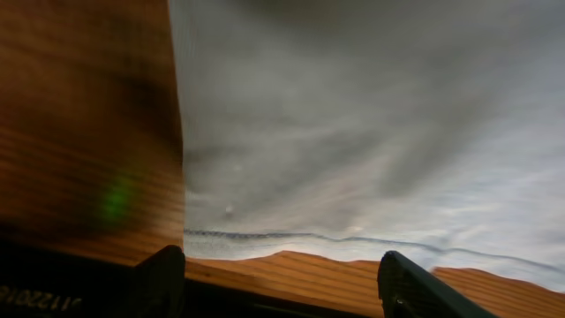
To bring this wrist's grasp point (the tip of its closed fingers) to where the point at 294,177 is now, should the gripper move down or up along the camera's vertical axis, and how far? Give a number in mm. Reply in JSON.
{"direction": "up", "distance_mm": 27}

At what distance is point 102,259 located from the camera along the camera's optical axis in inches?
5.85

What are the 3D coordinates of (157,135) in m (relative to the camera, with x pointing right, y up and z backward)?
(-0.040, 0.008, -0.090)

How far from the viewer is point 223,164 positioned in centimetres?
9.8

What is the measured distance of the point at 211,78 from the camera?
76 millimetres

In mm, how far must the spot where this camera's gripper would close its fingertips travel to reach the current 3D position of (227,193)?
32

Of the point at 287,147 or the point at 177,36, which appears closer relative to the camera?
the point at 177,36

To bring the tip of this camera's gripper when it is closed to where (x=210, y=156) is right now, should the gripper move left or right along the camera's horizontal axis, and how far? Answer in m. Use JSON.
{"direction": "left", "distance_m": 0.024}

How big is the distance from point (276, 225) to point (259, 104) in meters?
0.060

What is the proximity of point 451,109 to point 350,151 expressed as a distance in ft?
0.101

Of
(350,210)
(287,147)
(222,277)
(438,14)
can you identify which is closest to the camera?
(438,14)

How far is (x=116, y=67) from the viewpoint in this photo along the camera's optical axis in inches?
2.95

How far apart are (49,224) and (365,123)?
0.142 m

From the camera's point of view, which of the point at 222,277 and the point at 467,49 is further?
the point at 222,277

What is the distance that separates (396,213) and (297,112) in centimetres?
6.3

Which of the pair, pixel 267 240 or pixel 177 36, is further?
pixel 267 240

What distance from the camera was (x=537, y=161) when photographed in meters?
0.093

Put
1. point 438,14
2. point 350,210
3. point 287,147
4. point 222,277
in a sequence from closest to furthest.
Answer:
1. point 438,14
2. point 287,147
3. point 350,210
4. point 222,277

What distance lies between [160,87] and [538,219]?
0.489 ft

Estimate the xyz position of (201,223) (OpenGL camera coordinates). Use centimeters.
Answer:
(-3.5, -2.8, -12.3)

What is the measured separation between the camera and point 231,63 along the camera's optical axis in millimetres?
73

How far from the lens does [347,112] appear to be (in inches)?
3.24

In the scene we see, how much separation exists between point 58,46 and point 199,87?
0.035 metres

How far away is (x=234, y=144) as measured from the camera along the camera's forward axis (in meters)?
0.092

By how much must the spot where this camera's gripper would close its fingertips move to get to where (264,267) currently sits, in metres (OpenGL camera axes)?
(-0.009, -0.022, -0.054)

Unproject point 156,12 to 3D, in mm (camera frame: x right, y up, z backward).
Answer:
(-29, 34, -65)

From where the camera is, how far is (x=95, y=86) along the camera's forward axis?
79mm
